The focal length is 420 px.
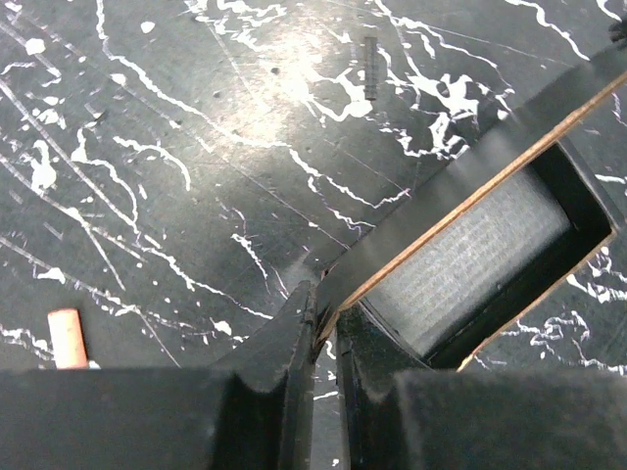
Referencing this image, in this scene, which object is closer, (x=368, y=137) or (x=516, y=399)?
(x=516, y=399)

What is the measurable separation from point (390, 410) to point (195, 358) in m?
0.201

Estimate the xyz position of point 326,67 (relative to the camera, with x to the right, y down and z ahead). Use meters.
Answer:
(0.007, -0.082, 0.208)

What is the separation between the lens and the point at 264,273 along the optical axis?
21.7 cm

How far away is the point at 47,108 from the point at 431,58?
184 mm

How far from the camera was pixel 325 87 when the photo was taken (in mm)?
209

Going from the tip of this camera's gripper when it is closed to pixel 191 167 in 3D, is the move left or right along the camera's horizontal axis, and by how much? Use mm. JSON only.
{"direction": "left", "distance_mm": 63}

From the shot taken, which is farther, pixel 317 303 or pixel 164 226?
pixel 164 226

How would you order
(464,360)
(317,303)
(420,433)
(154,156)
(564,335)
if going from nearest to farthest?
(420,433)
(317,303)
(154,156)
(464,360)
(564,335)

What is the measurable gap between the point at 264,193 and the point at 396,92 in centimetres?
8.4

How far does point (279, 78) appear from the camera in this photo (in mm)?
206

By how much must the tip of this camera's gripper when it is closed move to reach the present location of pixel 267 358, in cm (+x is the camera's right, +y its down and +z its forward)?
(-1.3, 0.4, -6.9)

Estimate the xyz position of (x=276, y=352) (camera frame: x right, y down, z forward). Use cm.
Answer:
(-0.7, 2.3, 8.4)

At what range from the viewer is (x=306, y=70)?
0.207 metres

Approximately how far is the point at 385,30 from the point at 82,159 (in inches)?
6.19

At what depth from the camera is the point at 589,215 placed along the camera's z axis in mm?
219

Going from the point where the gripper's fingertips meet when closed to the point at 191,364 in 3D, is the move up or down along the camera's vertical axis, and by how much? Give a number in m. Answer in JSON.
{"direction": "down", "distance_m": 0.047}

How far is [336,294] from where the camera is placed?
0.129 meters

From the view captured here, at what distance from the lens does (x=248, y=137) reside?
0.681ft

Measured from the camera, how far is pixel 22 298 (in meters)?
0.204

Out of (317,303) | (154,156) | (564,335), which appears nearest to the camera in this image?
(317,303)

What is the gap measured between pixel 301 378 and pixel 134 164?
0.164 meters

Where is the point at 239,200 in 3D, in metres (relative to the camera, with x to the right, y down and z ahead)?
(-0.036, -0.017, 0.211)

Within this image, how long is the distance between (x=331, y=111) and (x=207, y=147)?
6.3cm

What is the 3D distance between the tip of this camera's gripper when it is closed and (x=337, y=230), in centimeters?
7.4

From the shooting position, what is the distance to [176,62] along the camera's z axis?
199 mm
